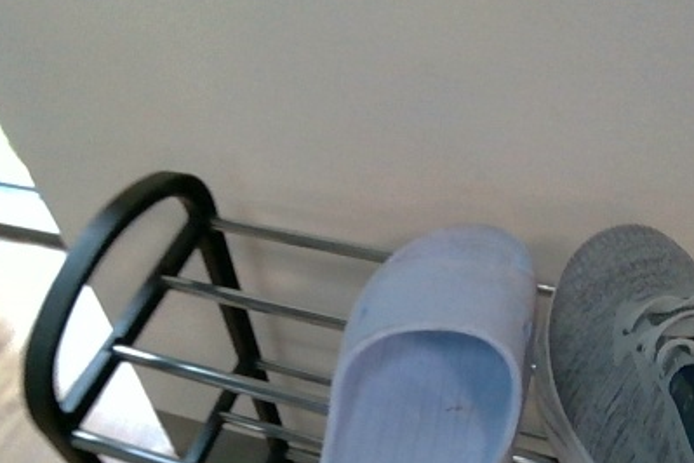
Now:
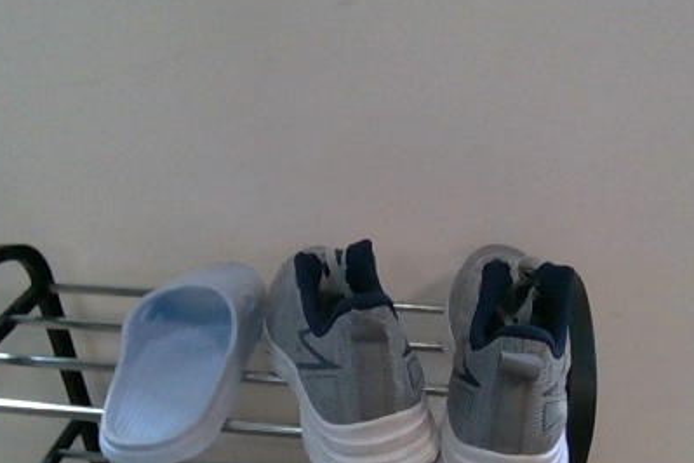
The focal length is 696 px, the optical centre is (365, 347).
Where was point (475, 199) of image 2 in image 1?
out of view
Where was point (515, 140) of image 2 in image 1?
out of view
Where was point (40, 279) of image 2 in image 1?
[201, 214]
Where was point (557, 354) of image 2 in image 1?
out of view
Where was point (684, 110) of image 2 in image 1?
out of view
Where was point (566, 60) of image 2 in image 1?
out of view
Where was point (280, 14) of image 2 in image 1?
out of view
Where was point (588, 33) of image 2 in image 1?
out of view
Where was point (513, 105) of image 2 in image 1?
out of view
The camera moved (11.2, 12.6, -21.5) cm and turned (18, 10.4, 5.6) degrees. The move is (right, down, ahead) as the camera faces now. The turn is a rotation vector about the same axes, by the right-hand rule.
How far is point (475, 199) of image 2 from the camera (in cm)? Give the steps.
Match in image 1: out of view, so can't triangulate
Depth ≈ 57.7 cm
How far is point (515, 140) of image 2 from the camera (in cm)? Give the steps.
Match in image 1: out of view, so can't triangulate
Depth ≈ 54.6 cm
